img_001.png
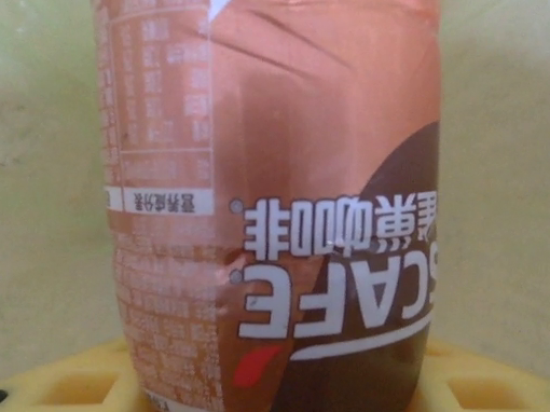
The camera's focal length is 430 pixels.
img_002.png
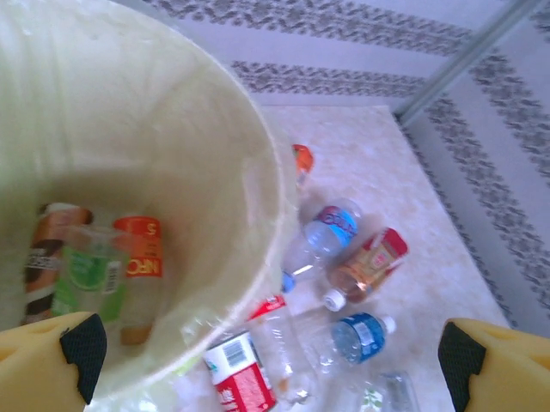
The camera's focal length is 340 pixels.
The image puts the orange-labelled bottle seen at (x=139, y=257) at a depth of 39.4 cm.
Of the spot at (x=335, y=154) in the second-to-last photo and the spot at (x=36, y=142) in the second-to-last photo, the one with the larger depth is the spot at (x=36, y=142) in the second-to-last photo.
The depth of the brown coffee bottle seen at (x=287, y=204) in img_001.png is 5.5 cm.
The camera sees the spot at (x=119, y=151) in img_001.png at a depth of 6.1 cm.
